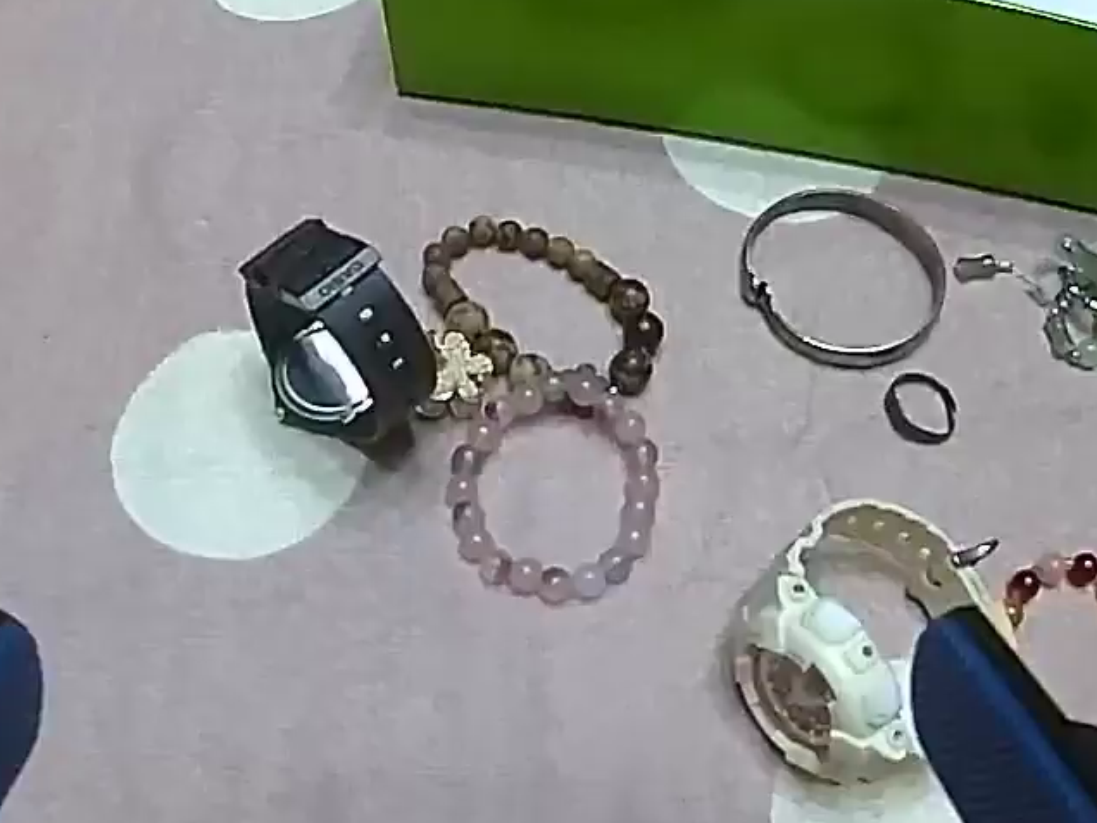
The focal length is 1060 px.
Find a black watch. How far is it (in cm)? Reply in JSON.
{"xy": [342, 335], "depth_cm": 22.5}
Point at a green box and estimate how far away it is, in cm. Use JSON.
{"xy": [1089, 62], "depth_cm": 25.8}
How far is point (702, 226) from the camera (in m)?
0.31
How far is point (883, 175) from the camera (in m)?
0.32
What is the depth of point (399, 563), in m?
0.26
